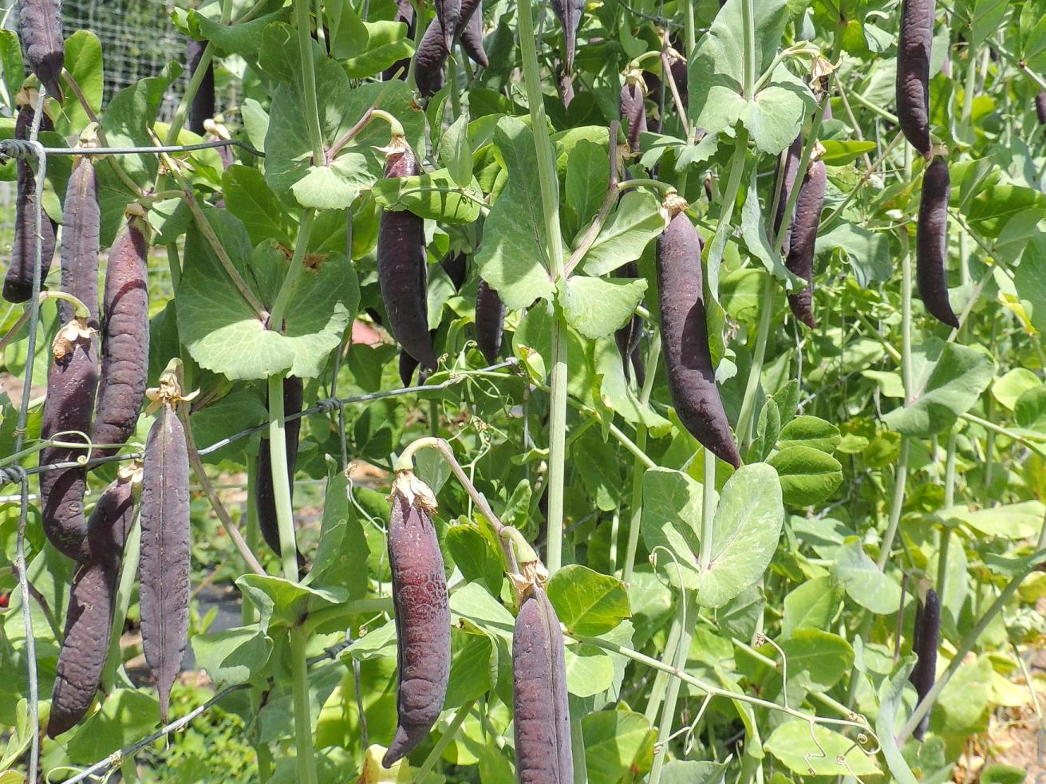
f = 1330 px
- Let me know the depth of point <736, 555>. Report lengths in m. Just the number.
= 0.41
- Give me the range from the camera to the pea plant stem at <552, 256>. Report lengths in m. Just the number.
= 0.38
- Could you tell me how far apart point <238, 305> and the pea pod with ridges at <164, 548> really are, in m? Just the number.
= 0.08
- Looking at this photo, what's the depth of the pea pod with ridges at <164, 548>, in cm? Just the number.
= 35
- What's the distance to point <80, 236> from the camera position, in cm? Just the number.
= 37
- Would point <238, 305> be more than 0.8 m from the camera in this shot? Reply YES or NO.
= NO.
